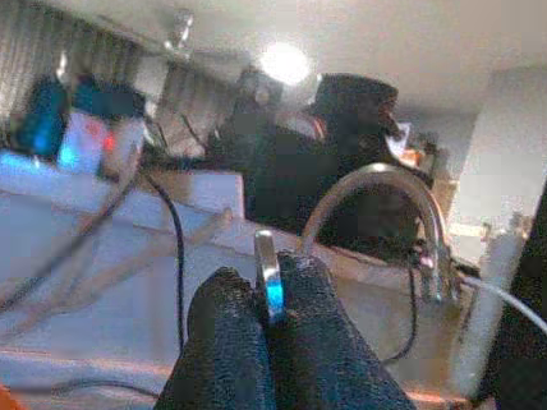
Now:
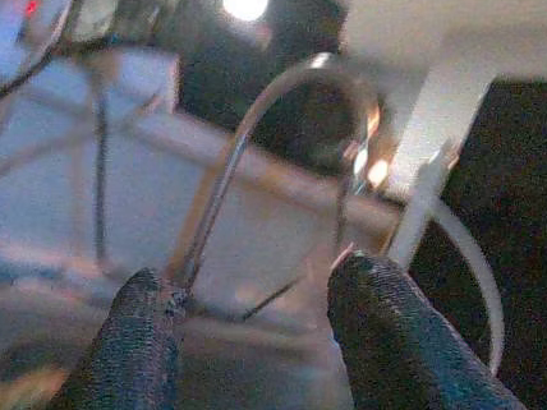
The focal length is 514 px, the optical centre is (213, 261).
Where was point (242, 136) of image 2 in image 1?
[308, 239]
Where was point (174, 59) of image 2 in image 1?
[239, 175]
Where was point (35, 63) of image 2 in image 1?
[118, 194]
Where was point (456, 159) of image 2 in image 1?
[529, 234]
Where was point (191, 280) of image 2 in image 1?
hidden
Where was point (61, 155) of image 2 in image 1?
[143, 271]
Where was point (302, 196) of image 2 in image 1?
[372, 281]
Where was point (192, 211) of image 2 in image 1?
hidden
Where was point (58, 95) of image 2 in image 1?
[137, 219]
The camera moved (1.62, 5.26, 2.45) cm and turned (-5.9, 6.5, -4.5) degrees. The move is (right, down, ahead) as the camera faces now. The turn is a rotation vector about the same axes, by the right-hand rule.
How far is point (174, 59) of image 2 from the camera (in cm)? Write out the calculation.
In image 1: (239, 175)
Lens distortion: small
Without the rotation = (239, 175) rotated by (5.9, -6.5, 4.5) degrees = (190, 120)
Shift in y = 120 - 59 = 61 px
Pixels from centre = 120 - 261 = -141 px
Depth = (focal length * move down - pixels from centre * move ahead) / shift = (514 * 5.26 - (-141) * 2.45) / 61 = (2703.64 - (-345.45)) / 61 = 3049.09 / 61 = 50.0 cm
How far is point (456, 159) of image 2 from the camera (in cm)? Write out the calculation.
In image 1: (529, 234)
Lens distortion: too large to triangulate
Estimated depth: about 61.6 cm
